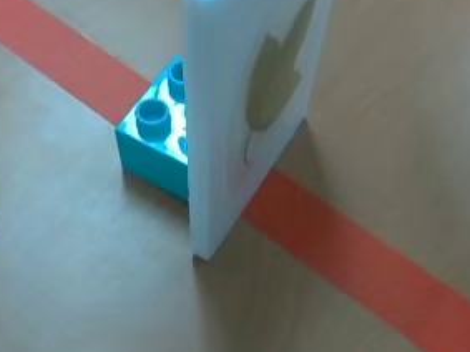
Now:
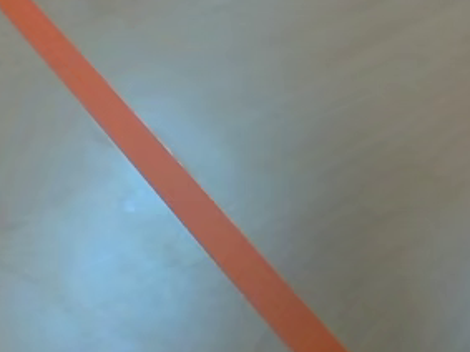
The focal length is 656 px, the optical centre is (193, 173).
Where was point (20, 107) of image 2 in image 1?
out of view
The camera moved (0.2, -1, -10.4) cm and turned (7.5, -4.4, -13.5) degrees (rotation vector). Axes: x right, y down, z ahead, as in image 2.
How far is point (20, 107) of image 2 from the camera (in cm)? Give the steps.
In image 1: out of view, so can't triangulate
Estimated depth ≈ 32.8 cm
